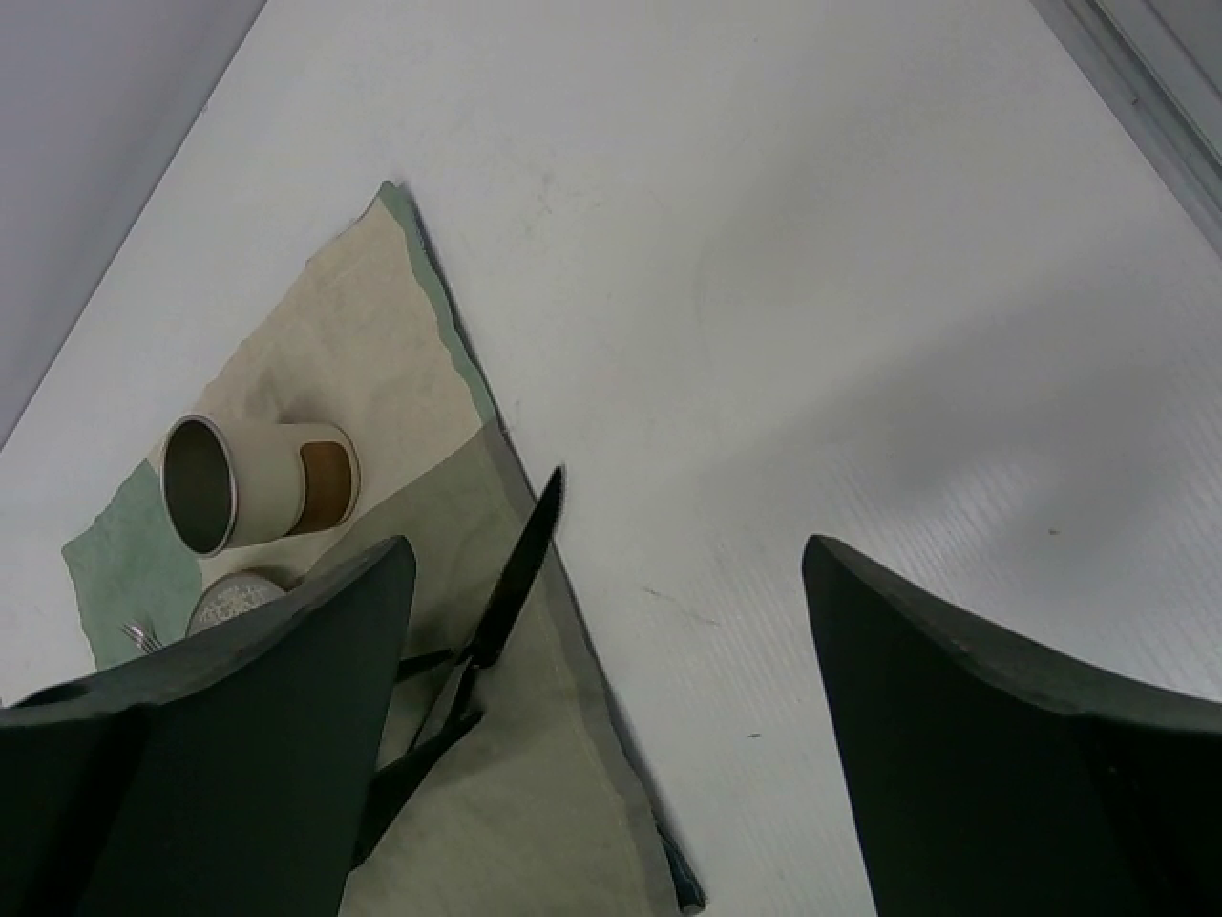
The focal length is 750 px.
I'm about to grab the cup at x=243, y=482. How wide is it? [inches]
2.6 inches
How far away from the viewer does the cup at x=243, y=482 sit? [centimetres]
38.1 centimetres
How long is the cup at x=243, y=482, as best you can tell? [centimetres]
10.8 centimetres
